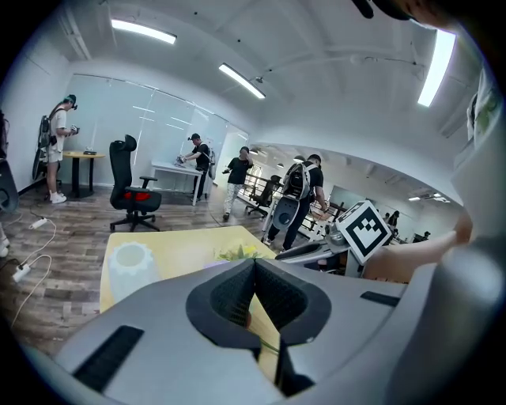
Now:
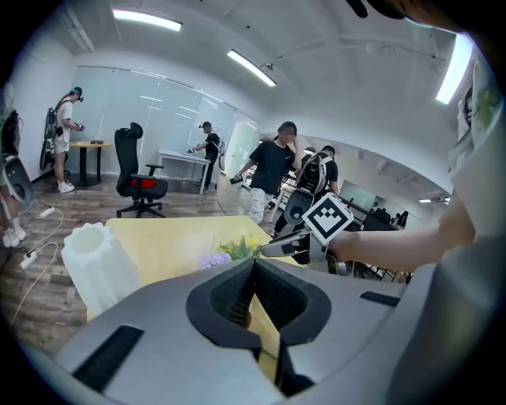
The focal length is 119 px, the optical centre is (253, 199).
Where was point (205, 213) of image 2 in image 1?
[198, 225]
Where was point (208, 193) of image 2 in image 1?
[200, 204]
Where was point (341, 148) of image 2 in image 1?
[329, 155]
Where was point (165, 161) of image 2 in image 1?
[158, 173]
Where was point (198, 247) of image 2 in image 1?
[199, 257]
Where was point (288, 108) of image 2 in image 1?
[277, 120]
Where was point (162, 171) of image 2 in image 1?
[155, 183]
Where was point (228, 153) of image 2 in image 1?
[219, 164]
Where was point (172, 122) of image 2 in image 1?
[165, 133]
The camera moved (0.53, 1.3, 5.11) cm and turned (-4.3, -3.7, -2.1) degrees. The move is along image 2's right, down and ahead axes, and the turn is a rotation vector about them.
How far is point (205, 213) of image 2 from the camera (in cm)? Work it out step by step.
Same point in image 1: (198, 225)
Lens distortion: small
Without the rotation = (198, 225) rotated by (4.3, 3.7, 2.1) degrees = (207, 213)
Shift in x = 207 - 205 = 2 px, too small to triangulate
Depth ≈ 204.8 cm
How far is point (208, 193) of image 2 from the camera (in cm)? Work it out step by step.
Same point in image 1: (200, 204)
Lens distortion: small
Without the rotation = (200, 204) rotated by (4.3, 3.7, 2.1) degrees = (209, 193)
Shift in x = 209 - 208 = 1 px, too small to triangulate
Depth ≈ 296.2 cm
